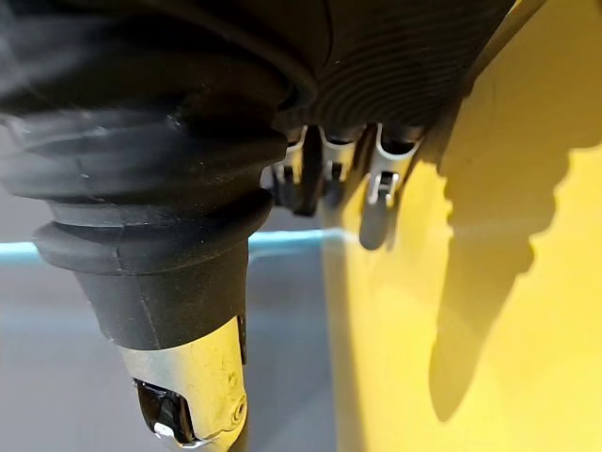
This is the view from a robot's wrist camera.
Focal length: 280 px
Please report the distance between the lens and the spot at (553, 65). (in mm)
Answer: Around 62 millimetres.
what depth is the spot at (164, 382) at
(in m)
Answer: About 0.076 metres from the camera.
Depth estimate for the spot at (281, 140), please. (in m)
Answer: I'd say 0.064 metres.
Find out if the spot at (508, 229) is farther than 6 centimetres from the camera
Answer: yes
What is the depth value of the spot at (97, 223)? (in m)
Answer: It's 0.057 metres away.
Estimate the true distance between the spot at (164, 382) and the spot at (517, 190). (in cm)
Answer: Close to 11.2 centimetres.
